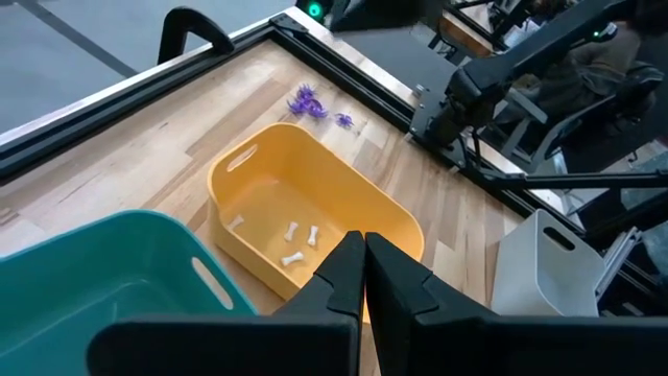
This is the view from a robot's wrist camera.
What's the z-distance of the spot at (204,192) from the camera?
Approx. 36.0 cm.

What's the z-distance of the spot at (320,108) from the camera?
Approx. 55.0 cm.

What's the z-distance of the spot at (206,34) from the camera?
Approx. 47.8 cm.

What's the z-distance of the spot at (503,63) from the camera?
Approx. 53.1 cm.

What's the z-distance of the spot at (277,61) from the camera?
Approx. 58.1 cm.

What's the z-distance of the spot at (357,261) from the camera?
Approx. 8.1 cm.

